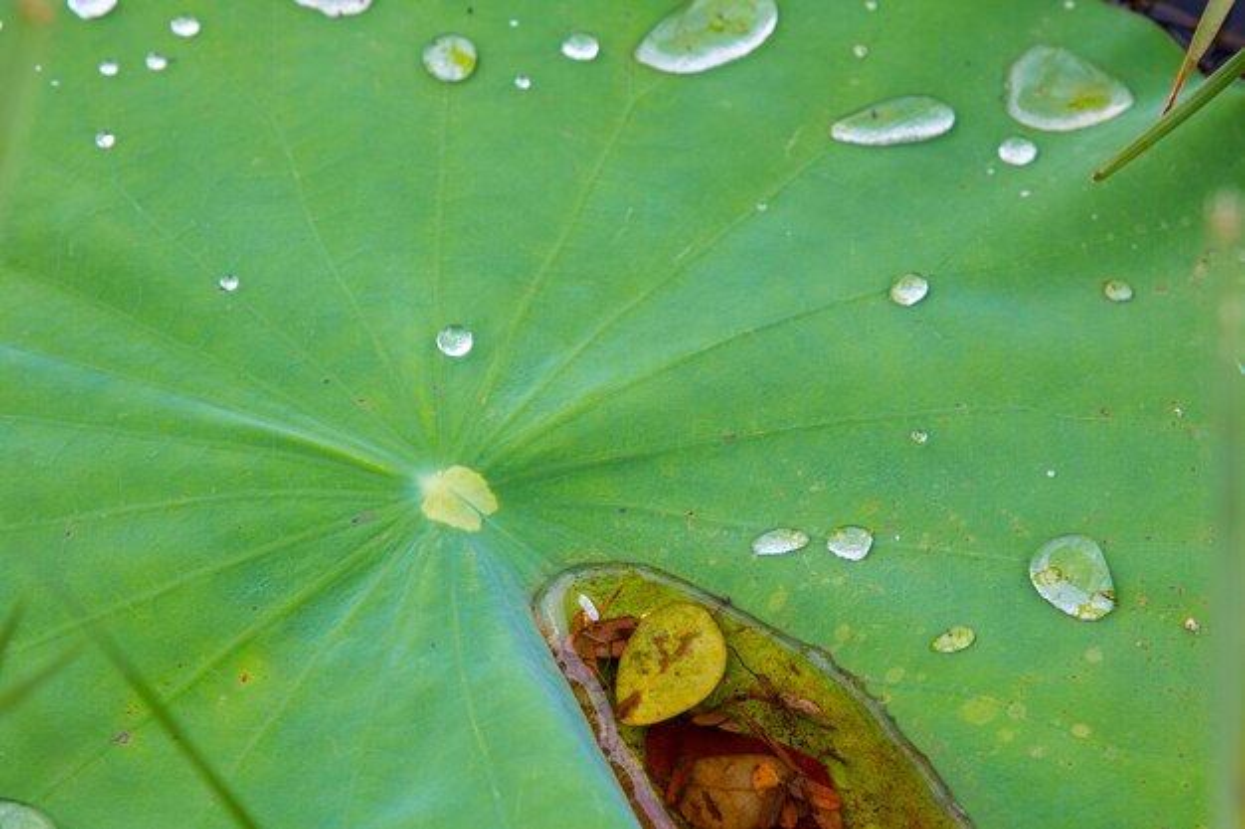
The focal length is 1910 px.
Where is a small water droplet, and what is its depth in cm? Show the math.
Position in the image: (895, 122)
Edge pixels: (830, 132), (953, 114)
Apparent size = √((953 − 830)² + (132 − 114)²) = 124 px
Actual size ≈ 2.9 cm
Depth = focal length × actual size ÷ apparent size = 1910 × 2.9 ÷ 124 = 44.7 cm
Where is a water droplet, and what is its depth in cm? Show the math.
Position in the image: (1063, 92)
Edge pixels: (1007, 82), (1132, 102)
Apparent size = √((1132 − 1007)² + (102 − 82)²) = 127 px
Actual size ≈ 3.0 cm
Depth = focal length × actual size ÷ apparent size = 1910 × 3.0 ÷ 127 = 45.1 cm
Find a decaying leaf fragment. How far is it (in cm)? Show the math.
Position in the image: (669, 664)
Edge pixels: (625, 722), (709, 613)
Apparent size = √((709 − 625)² + (722 − 613)²) = 138 px
Actual size ≈ 2.9 cm
Depth = focal length × actual size ÷ apparent size = 1910 × 2.9 ÷ 138 = 40.1 cm
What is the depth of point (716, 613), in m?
0.406
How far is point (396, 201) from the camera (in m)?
0.431
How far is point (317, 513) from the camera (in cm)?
40.2
